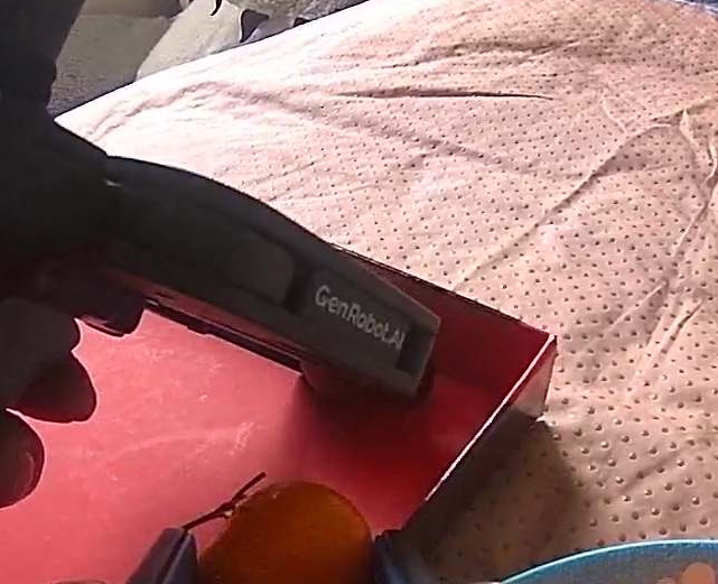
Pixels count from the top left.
[INFO] measured depth of pixel (252, 529): 5.2 inches.
[INFO] measured depth of pixel (17, 306): 6.1 inches.
[INFO] measured depth of pixel (311, 418): 10.6 inches.
